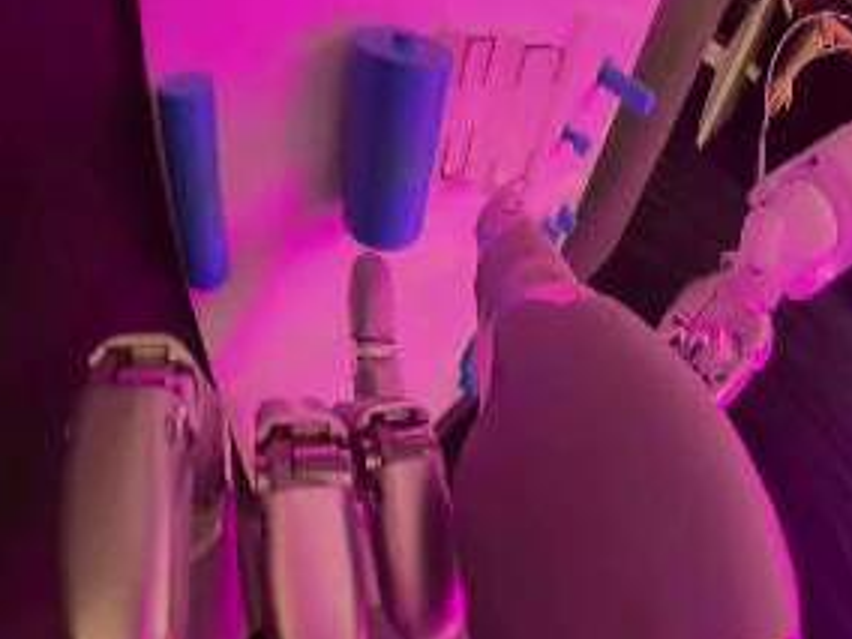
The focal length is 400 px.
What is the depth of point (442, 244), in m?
0.236
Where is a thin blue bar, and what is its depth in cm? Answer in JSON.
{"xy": [190, 178], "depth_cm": 8.5}
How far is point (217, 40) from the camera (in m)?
0.082
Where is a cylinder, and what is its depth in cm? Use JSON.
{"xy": [391, 136], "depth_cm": 11.8}
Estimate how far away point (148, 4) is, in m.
0.062
